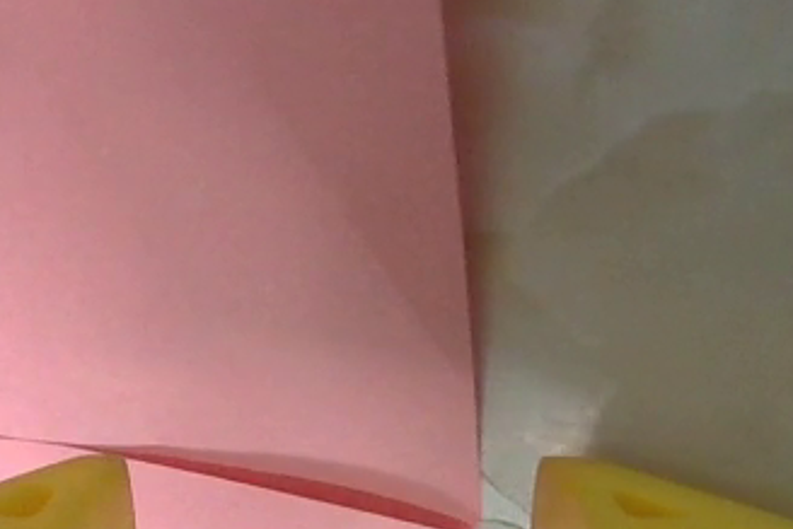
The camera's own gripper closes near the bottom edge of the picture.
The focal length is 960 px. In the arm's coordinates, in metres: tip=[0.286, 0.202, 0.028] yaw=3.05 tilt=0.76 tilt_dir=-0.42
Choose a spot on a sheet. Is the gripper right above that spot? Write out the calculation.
Sheet: at (90, 64)
Spot straight below the gripper: (436, 437)
Error right in the picture ≈ -0.040 m
Error up in the picture ≈ 0.040 m
Picture right, in the arm's axes = (cos(yaw), sin(yaw)) = (cos(3.05), sin(3.05)) = (-0.996, 0.091)
Picture up, in the arm's axes = (-sin(yaw), cos(yaw)) = (-0.091, -0.996)
Move = error right * picture right + error up * picture up = -0.040 * (-0.996, 0.091) + 0.040 * (-0.091, -0.996) = (0.036, -0.043) m
New position = tip + move = (0.286, 0.202) + (0.036, -0.043) = (0.322, 0.159) m
Distance to move = sqrt(0.036^2 + (-0.043)^2) = 0.056 m
Lined up (within 0.02 m)? 0.056 >= 0.02, so no
